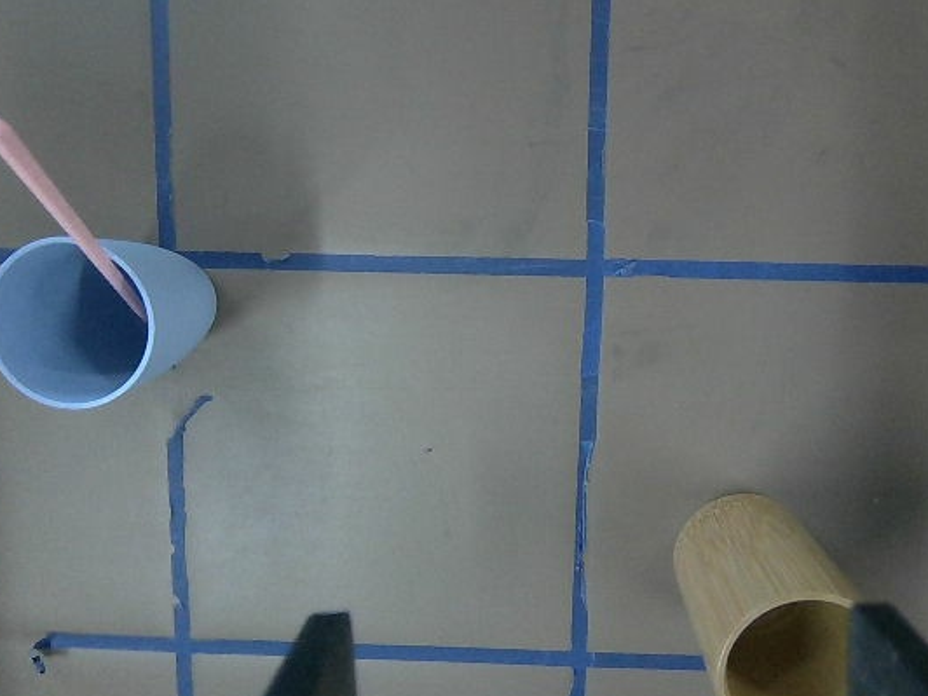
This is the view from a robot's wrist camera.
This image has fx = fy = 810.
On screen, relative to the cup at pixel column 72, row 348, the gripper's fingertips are lower.
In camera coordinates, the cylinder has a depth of 35.8 centimetres.
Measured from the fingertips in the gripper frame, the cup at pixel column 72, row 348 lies 25.1 centimetres to the left, 2.1 centimetres up and 25.9 centimetres forward.
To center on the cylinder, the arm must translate right.
